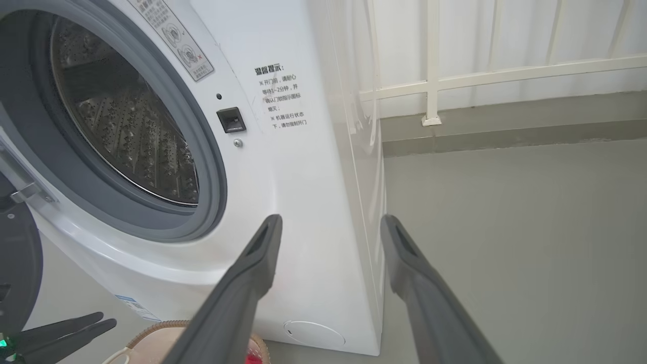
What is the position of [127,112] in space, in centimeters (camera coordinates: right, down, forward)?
(-40.2, -14.6, 48.8)

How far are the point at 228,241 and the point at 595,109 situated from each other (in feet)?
3.809

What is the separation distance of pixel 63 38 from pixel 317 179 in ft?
1.294

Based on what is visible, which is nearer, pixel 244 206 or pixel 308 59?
pixel 308 59

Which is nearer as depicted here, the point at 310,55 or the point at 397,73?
the point at 310,55

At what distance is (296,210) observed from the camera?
232 mm

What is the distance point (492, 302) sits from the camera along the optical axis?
0.446m

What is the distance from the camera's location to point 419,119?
929 mm

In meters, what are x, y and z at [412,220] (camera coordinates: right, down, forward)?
(0.233, 0.099, 0.654)

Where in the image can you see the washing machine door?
(18, 263)

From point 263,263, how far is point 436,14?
0.824 m

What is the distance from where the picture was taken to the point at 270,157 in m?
0.204

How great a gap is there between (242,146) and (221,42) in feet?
0.294

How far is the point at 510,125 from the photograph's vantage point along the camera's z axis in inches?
31.29

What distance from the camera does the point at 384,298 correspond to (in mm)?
485

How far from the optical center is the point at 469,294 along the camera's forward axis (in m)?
0.466

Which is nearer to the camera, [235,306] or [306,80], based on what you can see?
[235,306]

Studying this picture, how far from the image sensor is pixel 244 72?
6.54 inches
